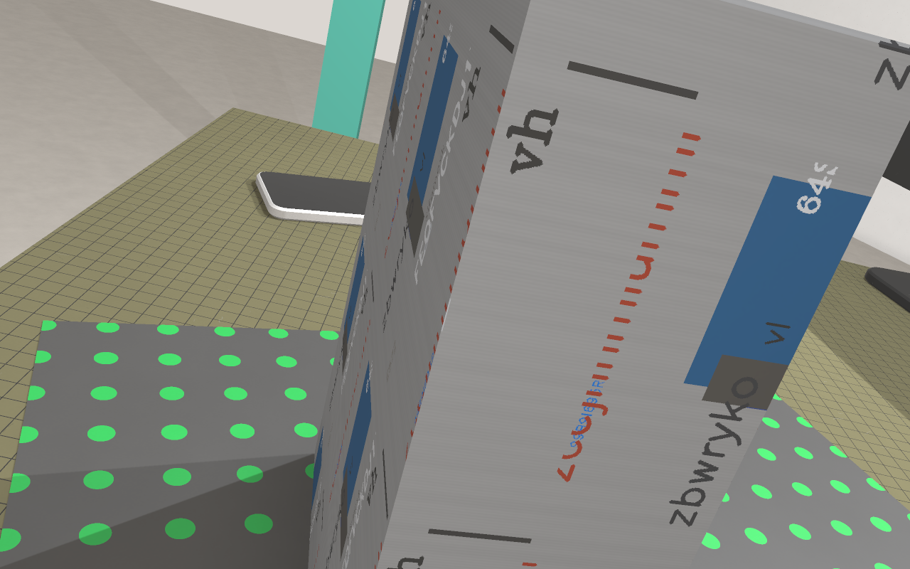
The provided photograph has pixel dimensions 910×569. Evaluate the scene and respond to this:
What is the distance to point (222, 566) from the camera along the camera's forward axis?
24.7 centimetres

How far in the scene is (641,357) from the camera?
0.389 ft

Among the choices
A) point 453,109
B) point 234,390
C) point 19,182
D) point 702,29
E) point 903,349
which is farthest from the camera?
point 19,182

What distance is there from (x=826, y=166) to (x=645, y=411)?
0.045m

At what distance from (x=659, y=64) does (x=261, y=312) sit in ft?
1.063

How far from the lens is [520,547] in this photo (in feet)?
0.437

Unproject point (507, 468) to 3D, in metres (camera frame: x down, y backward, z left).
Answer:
(0.030, -0.125, -0.008)

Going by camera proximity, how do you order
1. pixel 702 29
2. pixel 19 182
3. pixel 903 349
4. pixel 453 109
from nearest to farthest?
pixel 702 29
pixel 453 109
pixel 903 349
pixel 19 182

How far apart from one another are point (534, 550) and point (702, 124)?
2.99 inches

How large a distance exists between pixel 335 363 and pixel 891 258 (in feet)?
11.754

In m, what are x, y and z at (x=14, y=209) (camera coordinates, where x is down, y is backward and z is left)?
(-0.170, -1.765, 0.997)

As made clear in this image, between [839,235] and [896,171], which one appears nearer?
[839,235]

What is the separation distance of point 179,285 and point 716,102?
346 mm

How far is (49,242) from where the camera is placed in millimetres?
407

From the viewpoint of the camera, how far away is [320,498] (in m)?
0.249

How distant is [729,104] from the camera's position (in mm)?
102

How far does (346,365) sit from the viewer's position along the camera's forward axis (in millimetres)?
239

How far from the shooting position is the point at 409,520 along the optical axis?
0.128 metres

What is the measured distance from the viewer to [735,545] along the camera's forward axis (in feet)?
1.048

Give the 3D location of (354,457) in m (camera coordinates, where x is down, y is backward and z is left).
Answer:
(0.041, -0.184, 0.024)

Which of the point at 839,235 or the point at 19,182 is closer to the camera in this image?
the point at 839,235

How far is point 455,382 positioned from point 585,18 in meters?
0.054

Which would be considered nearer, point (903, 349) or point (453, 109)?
point (453, 109)
